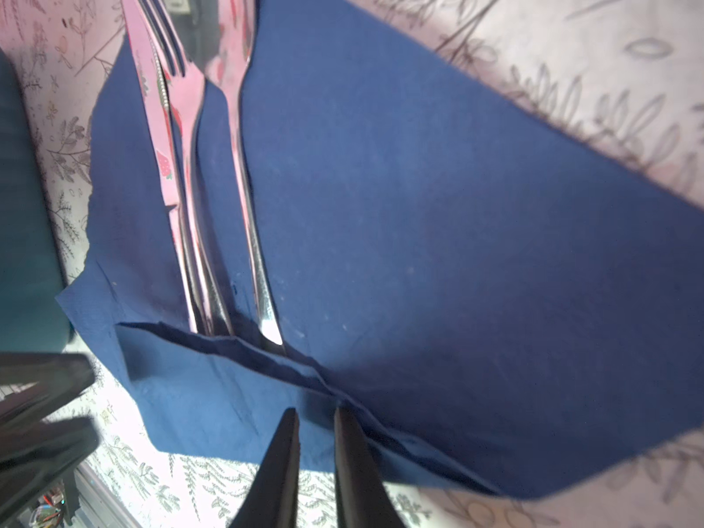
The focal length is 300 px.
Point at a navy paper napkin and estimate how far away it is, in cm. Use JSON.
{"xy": [511, 299], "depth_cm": 6.4}
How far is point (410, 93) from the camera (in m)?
0.07
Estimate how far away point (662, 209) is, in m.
0.05
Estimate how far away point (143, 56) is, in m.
0.12
